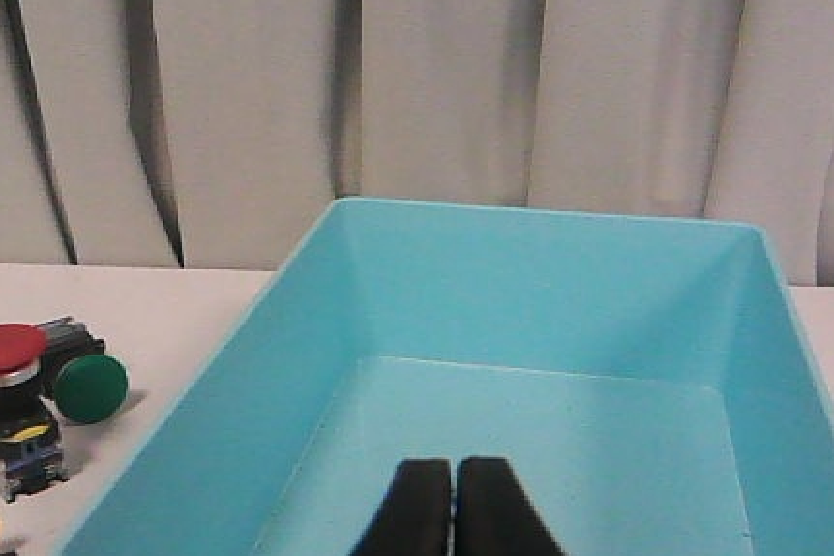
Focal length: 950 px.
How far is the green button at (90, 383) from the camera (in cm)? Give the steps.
True size ≈ 3.7 cm
Edge pixels: (90, 355), (90, 423)
Size in the image = 423 − 355 = 68 px
Depth = focal length × true size / size in the image = 950 × 3.7 / 68 = 51.7 cm
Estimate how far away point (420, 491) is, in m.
0.10
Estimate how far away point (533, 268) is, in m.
0.53
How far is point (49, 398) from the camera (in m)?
0.53
